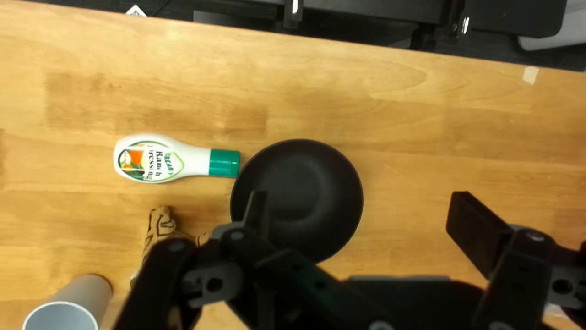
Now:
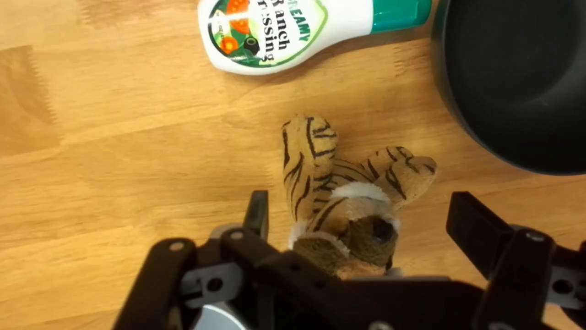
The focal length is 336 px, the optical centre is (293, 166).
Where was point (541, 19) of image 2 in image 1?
[301, 184]
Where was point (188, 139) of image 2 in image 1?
[93, 202]
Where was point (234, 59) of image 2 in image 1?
[129, 175]
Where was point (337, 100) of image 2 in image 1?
[189, 200]
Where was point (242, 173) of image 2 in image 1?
[122, 229]
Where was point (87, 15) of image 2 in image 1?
[47, 122]
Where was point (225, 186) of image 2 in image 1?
[109, 234]
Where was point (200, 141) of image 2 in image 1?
[100, 205]
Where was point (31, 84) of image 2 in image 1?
out of view
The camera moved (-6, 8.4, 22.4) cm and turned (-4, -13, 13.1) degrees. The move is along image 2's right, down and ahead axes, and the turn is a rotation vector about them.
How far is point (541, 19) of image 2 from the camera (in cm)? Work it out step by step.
Match in image 1: (301, 184)
Lens distortion: small
Without the rotation = (301, 184) rotated by (4, 13, -13.1) degrees = (380, 150)
Parallax in x = 380 − 541 = -161 px
Pixels from centre = 380 − 293 = 87 px
Depth = (focal length × move right − pixels from centre × move ahead) / parallax = (336 × (-6) − 87 × 22.4) / (-161) = (-2016 − 1948.8) / (-161) = -3964.8 / (-161) = 24.6 cm
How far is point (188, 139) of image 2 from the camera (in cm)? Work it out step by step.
Match in image 1: (93, 202)
Lens distortion: small
Without the rotation = (93, 202) rotated by (4, 13, -13.1) degrees = (195, 208)
Parallax in y = 208 − 139 = 69 px
Pixels from centre = 208 − 166 = 42 px
Depth = (focal length × move down − pixels from centre × move ahead) / parallax = (336 × 8.4 − 42 × 22.4) / 69 = (2822.4 − 940.8) / 69 = 1881.6 / 69 = 27.3 cm
